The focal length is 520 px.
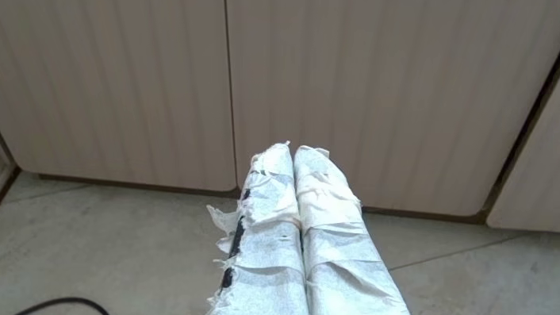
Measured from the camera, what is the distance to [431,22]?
68.5 cm

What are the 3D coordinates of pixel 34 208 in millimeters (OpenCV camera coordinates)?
(-490, 101, 1001)

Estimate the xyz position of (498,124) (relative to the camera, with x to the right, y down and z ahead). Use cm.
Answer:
(31.7, -4.6, 79.0)

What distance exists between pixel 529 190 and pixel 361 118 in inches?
12.56

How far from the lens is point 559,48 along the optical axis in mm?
690

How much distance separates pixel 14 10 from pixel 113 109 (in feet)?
0.671

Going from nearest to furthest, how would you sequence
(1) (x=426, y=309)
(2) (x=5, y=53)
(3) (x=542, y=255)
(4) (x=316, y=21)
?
(4) (x=316, y=21)
(2) (x=5, y=53)
(1) (x=426, y=309)
(3) (x=542, y=255)

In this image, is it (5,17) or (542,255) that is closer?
(5,17)

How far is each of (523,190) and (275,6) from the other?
0.518m

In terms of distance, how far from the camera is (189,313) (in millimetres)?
845

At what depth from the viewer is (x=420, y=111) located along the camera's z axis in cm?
78.7

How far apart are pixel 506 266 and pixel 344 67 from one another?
0.478 metres

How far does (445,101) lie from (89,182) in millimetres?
705

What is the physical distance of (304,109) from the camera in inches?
31.95

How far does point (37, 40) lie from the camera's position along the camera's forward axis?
76.8 cm

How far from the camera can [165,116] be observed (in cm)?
85.2

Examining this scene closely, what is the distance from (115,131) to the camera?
89.0cm

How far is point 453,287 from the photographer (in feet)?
2.938

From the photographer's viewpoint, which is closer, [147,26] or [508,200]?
[147,26]

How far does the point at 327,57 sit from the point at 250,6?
12.7 centimetres

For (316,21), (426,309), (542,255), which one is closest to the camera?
(316,21)

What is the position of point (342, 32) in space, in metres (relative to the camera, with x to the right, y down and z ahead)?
(0.079, -0.163, 0.709)
